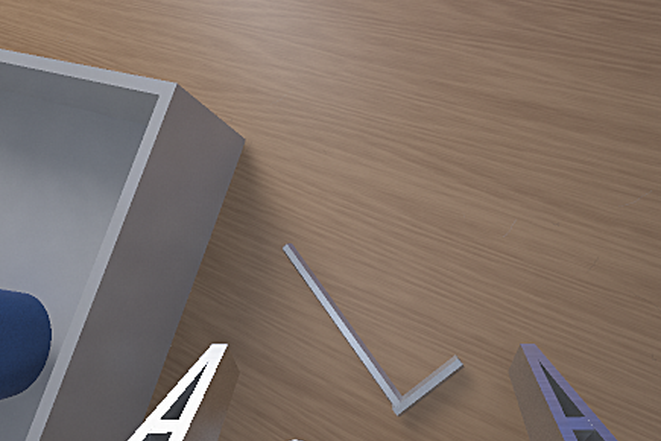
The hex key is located 0.017m from the end effector's fingertips.
